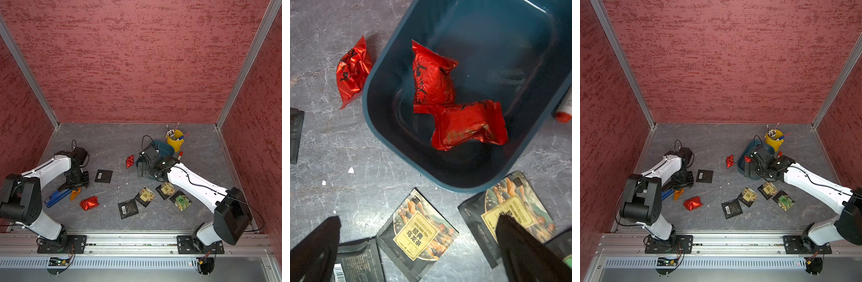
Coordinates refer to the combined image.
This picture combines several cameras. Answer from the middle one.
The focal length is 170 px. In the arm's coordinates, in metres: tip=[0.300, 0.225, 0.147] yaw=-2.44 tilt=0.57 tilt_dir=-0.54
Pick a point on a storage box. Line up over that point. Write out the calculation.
Storage box: at (377, 88)
Going straight down, the gripper lands at: (436, 178)
Offset right in the picture ≈ -0.063 m
Offset up in the picture ≈ 0.102 m
Picture right, in the arm's axes = (cos(yaw), sin(yaw)) = (cos(-2.44), sin(-2.44)) = (-0.764, -0.645)
Picture up, in the arm's axes = (-sin(yaw), cos(yaw)) = (0.645, -0.764)
Move = offset right × picture right + offset up × picture up = -0.063 × (-0.764, -0.645) + 0.102 × (0.645, -0.764) = (0.114, -0.037) m
New position = tip + move = (0.300, 0.225) + (0.114, -0.037) = (0.414, 0.188) m
Distance to move = √(0.114² + (-0.037)²) = 0.120 m
Lined up already (within 0.02 m)? 0.120 ≥ 0.02, so no
